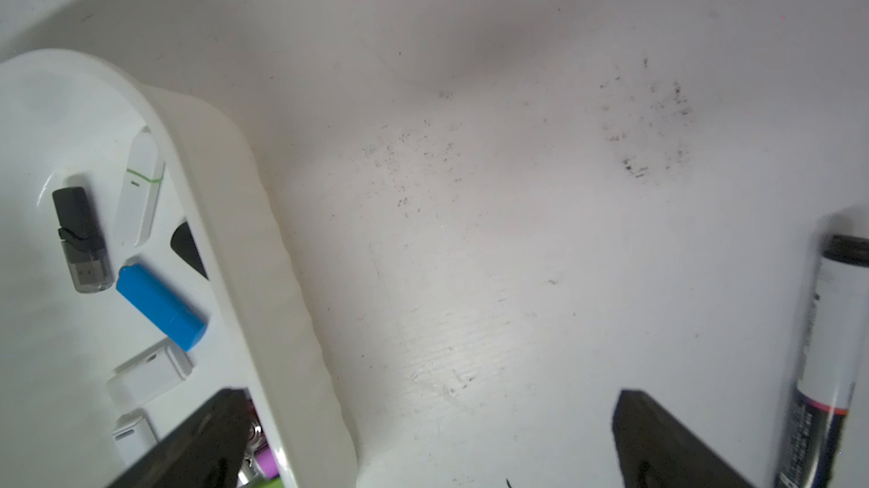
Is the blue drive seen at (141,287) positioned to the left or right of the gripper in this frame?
From what I can see, left.
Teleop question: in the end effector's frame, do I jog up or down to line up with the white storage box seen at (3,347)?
Go down.
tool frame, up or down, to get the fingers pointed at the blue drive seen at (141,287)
The gripper should go down.
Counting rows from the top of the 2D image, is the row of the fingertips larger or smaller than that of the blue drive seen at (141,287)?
The row number is larger for the fingertips.
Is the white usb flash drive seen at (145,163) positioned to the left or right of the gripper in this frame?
From what I can see, left.
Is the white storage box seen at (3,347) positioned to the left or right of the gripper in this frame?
From what I can see, left.
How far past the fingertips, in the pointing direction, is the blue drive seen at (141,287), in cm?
9.7 cm forward.
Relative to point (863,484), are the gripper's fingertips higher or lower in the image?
In the image, the gripper's fingertips appear higher than point (863,484).
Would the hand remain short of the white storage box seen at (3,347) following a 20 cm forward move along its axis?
No.
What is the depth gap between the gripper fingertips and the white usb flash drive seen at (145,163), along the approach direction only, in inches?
Around 4.9 in forward.
